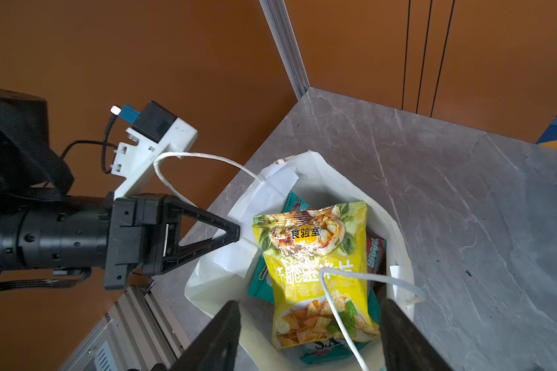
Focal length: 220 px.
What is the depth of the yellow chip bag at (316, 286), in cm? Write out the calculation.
Actual size ≈ 13.6 cm
Edge pixels: (309, 210), (322, 340)
Apparent size = √((322 - 309)² + (340 - 210)²) = 131 px
Distance from the camera = focal length × actual size / apparent size = 220 × 13.6 / 131 = 22.8 cm
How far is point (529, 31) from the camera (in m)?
0.336
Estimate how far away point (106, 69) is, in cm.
39.6
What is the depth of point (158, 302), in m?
0.527
